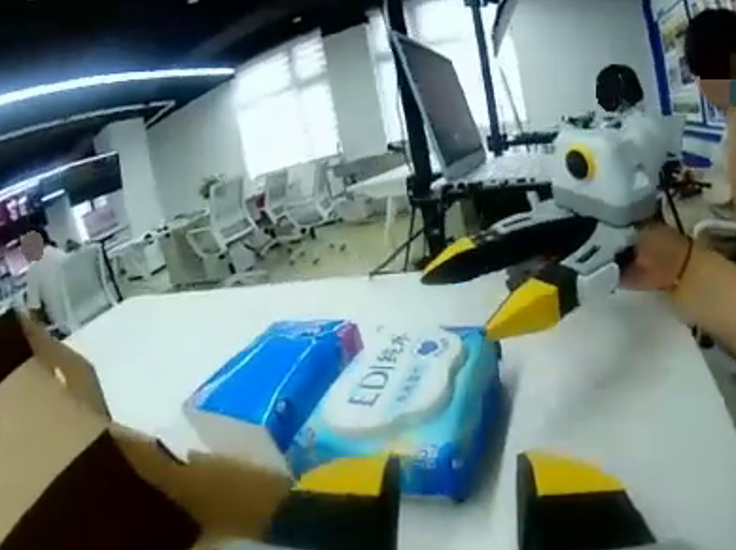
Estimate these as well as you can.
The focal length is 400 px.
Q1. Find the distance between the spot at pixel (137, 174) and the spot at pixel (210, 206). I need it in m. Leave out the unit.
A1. 3.36

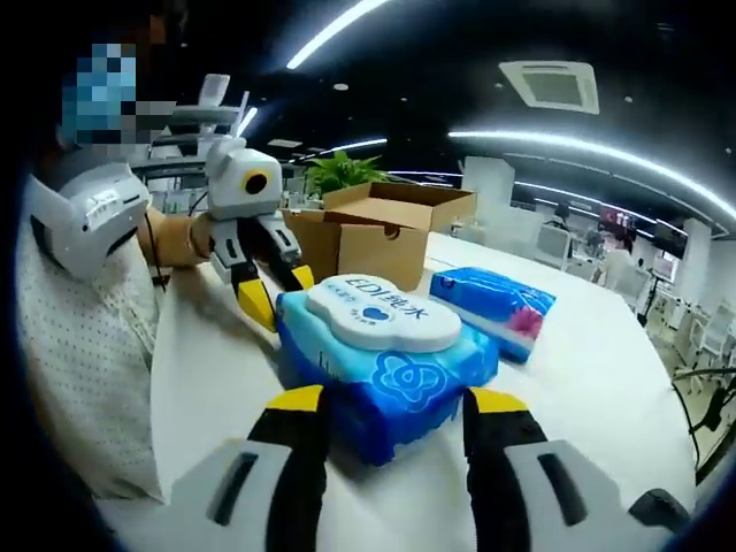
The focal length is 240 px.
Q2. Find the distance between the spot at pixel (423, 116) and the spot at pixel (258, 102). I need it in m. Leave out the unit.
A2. 2.97

